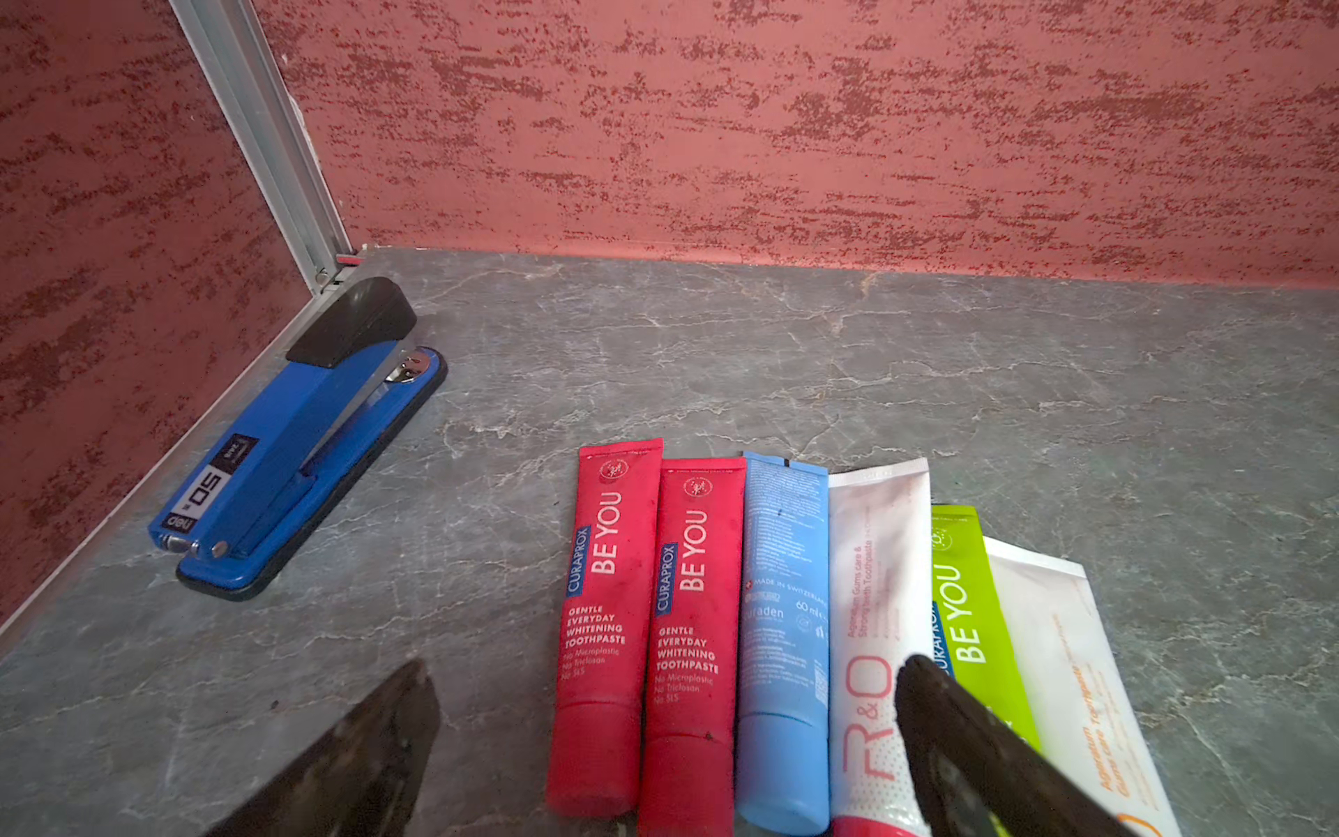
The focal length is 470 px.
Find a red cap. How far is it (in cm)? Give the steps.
Location: (597, 730)
Edge pixels: (550, 757), (638, 762)
Size in pixels = √((638 - 550)² + (762 - 757)²) = 88 px
Actual size ≈ 2.7 cm
Distance = focal length · actual size / size in pixels = 470 · 2.7 / 88 = 14.4 cm
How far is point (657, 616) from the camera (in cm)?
17.7
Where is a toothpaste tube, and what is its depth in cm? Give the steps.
Location: (611, 570)
Edge pixels: (561, 623), (647, 630)
Size in pixels = √((647 - 561)² + (630 - 623)²) = 86 px
Actual size ≈ 3.2 cm
Distance = focal length · actual size / size in pixels = 470 · 3.2 / 86 = 17.5 cm
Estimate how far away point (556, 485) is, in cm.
24.3
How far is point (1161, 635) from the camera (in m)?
0.20
